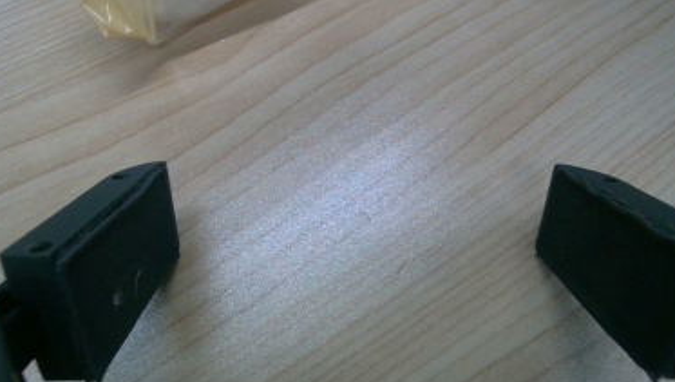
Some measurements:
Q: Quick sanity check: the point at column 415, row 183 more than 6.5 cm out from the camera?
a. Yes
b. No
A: a
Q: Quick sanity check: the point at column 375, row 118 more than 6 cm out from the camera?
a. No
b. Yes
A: b
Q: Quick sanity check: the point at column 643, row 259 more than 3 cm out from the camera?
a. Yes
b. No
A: a
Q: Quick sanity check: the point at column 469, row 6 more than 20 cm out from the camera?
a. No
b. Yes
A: a
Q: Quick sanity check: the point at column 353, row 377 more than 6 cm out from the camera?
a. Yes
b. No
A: a
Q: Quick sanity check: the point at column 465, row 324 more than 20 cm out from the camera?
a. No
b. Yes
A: a
